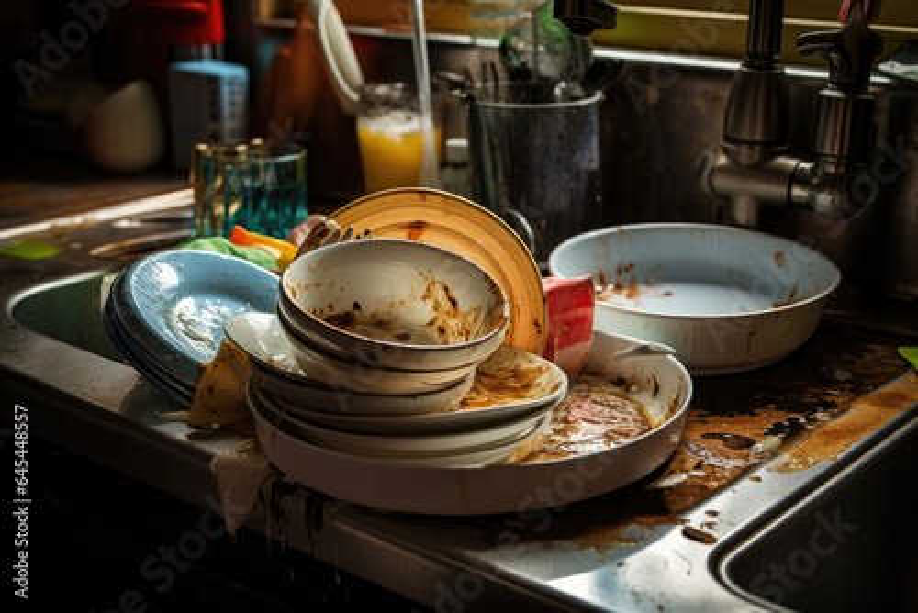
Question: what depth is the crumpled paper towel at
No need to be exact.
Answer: 1138 mm

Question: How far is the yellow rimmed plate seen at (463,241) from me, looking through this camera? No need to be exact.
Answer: 1270 mm

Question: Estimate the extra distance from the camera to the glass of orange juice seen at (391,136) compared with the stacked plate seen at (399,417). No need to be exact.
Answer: 647 mm

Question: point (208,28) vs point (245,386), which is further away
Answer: point (208,28)

